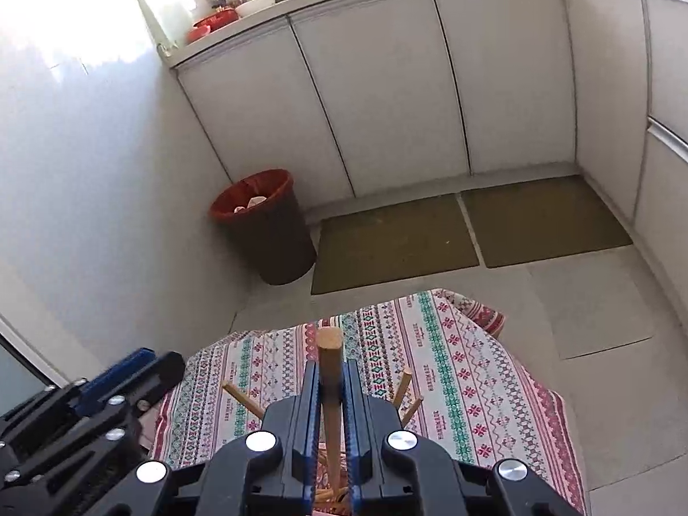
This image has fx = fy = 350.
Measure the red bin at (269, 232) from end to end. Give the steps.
True size ≈ 36.9 cm
Opposite edges: (242, 179), (293, 279)
Size in the image = √((293 − 242)² + (279 − 179)²) = 112 px
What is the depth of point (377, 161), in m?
1.087
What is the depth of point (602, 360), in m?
0.589
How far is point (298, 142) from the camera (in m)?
1.056
